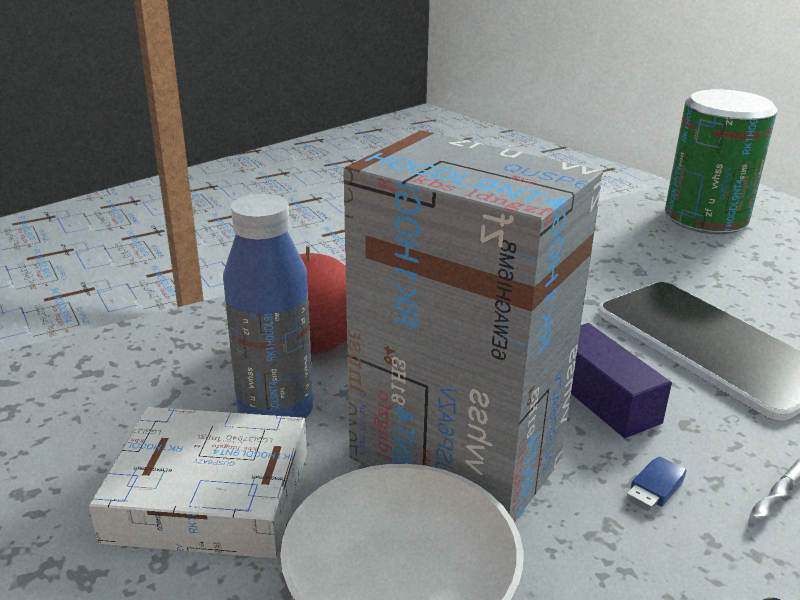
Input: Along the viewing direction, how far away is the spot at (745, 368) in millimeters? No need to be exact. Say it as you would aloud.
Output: five hundred twenty-six millimetres
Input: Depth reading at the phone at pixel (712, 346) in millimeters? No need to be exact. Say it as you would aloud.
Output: five hundred forty-eight millimetres
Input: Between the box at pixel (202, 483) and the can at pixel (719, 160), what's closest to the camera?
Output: the box
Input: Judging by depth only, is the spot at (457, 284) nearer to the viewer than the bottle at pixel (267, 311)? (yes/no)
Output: yes
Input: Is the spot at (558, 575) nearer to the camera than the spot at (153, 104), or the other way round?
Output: the spot at (558, 575)
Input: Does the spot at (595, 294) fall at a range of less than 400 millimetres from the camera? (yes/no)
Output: no
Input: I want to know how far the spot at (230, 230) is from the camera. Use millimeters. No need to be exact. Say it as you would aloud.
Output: two thousand eight hundred four millimetres
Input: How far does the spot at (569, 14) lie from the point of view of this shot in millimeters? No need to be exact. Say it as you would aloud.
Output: three thousand three hundred fifty-six millimetres
